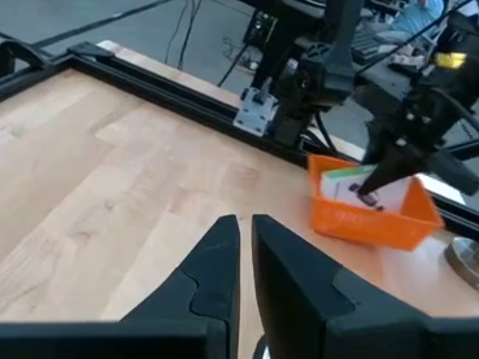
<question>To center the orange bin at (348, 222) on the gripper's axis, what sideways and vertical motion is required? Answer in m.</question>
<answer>right: 0.162, down: 0.192</answer>
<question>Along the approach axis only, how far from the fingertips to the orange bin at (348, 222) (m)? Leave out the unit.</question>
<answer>0.348</answer>
